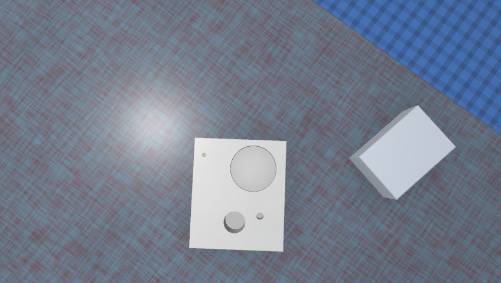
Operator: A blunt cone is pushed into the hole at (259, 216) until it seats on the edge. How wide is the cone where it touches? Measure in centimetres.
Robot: 0.7
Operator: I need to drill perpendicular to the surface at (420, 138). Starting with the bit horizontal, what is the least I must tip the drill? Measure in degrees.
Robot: 90
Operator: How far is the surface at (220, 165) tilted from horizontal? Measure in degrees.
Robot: 0
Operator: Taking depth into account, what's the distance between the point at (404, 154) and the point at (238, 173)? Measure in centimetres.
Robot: 16.3
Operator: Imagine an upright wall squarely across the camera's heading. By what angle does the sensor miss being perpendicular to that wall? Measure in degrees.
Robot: 5
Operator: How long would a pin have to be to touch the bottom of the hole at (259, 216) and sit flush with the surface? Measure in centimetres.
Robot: 1.2
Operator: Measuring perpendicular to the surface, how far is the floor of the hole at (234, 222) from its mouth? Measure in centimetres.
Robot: 2.5
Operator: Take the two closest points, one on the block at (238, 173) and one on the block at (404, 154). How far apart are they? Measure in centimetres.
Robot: 7.0
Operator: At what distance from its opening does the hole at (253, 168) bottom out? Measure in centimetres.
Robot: 0.9
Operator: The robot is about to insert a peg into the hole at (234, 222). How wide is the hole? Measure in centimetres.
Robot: 2.1
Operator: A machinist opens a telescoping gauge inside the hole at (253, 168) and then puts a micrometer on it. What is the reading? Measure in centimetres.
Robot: 4.6
